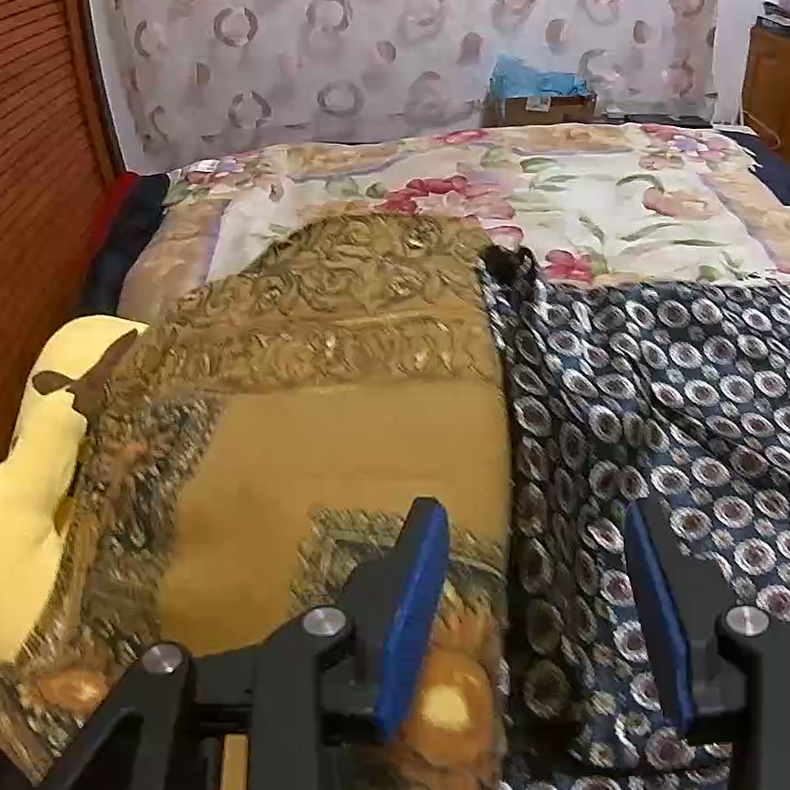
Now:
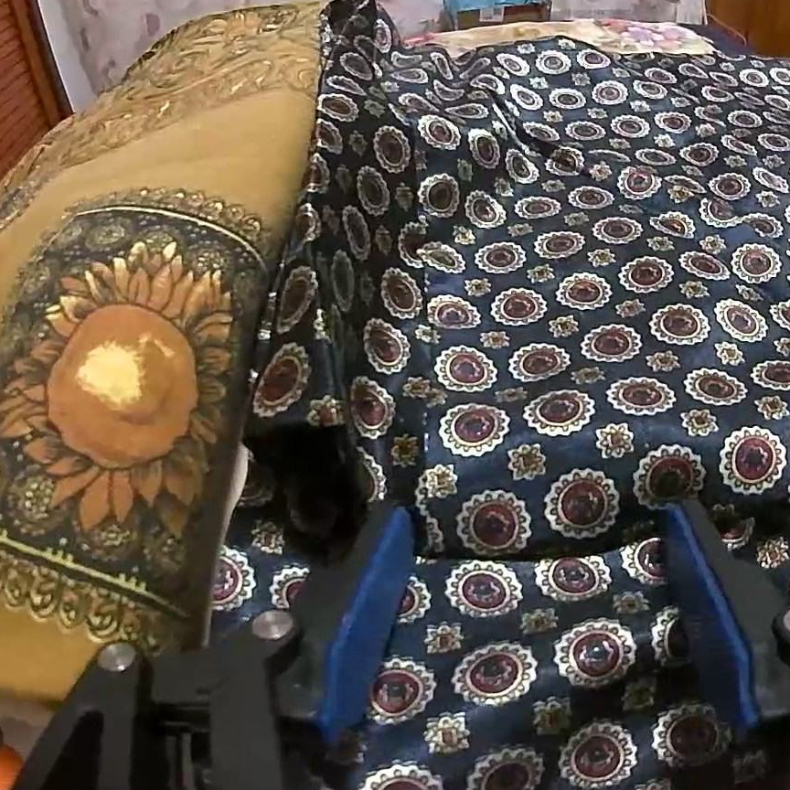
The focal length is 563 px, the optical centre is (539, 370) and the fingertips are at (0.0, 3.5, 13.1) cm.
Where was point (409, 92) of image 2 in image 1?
[571, 370]
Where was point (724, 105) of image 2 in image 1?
out of view
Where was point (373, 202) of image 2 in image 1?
[565, 501]
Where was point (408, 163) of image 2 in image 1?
[584, 457]
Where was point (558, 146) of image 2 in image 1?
[683, 414]
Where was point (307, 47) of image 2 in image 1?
[475, 306]
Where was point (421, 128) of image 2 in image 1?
[592, 423]
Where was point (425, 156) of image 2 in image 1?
[595, 448]
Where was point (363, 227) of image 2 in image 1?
[565, 528]
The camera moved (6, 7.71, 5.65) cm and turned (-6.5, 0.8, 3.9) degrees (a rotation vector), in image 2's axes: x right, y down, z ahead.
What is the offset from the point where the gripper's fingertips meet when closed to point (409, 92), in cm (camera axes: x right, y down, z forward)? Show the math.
In image 1: (571, 370)
Lens distortion: too large to triangulate
Estimated depth ≈ 19.1 cm
Right of the camera ≈ -4.9 cm
Down from the camera ≈ -10.5 cm
Offset = (right, down, depth) − fingertips = (-4.9, -10.5, 19.1) − (0.0, 3.5, 13.1) = (-4.9, -14.0, 6.0) cm
Would closing now pinch that exact spot? no
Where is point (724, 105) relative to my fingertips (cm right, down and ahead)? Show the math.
In image 1: out of view, so can't triangulate
Estimated depth ≈ 23.6 cm
Right of the camera ≈ 8.8 cm
Down from the camera ≈ -12.6 cm
Offset = (right, down, depth) − fingertips = (8.8, -12.6, 23.6) − (0.0, 3.5, 13.1) = (8.8, -16.1, 10.5) cm
Would closing now pinch that exact spot? no
